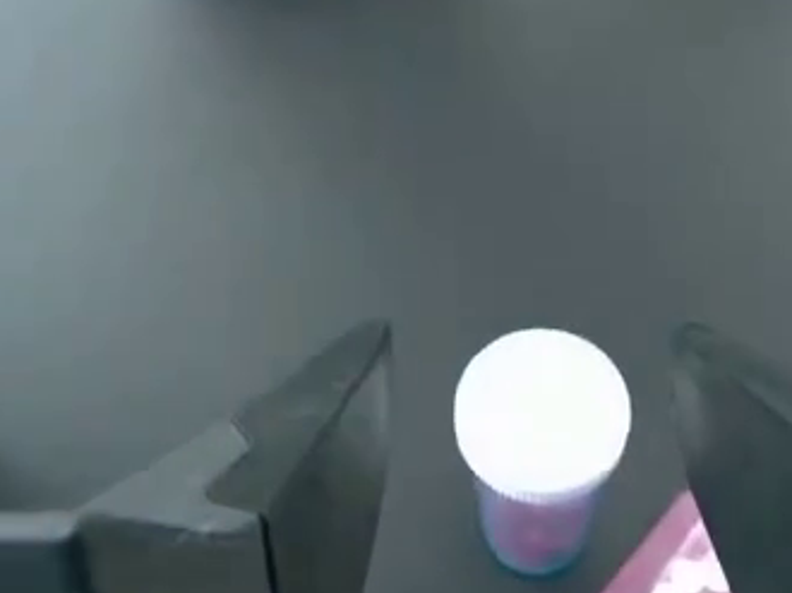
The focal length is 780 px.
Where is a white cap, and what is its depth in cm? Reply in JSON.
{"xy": [543, 404], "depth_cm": 11.7}
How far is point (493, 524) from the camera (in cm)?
14.5
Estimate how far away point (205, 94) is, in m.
0.252
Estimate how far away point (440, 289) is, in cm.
20.4
